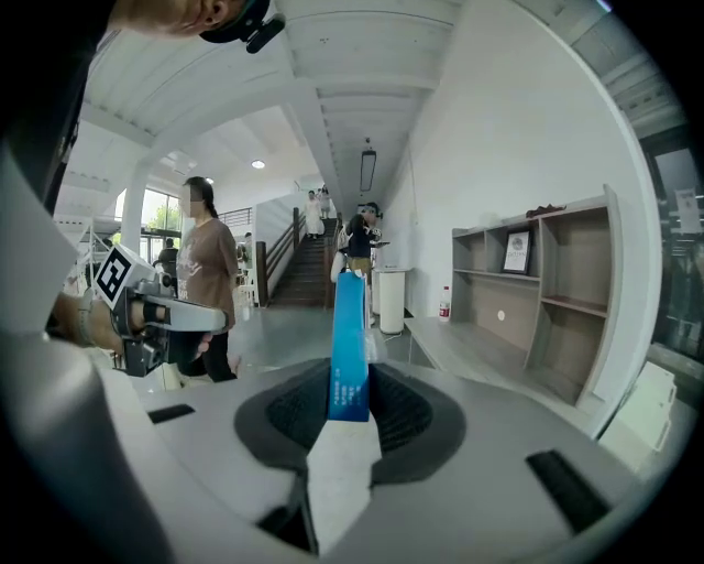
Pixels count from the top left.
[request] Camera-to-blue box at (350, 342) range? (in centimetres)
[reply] 10 centimeters
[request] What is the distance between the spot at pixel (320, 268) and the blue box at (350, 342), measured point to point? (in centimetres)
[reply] 389 centimeters
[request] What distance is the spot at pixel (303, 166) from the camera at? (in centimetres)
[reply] 539 centimeters
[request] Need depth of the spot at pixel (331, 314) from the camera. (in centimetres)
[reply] 258 centimeters
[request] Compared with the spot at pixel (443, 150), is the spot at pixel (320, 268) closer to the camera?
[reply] no
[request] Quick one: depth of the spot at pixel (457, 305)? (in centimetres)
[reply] 98 centimeters
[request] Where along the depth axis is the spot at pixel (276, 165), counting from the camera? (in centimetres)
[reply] 521 centimeters
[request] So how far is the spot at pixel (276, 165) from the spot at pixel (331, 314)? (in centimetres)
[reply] 603 centimeters
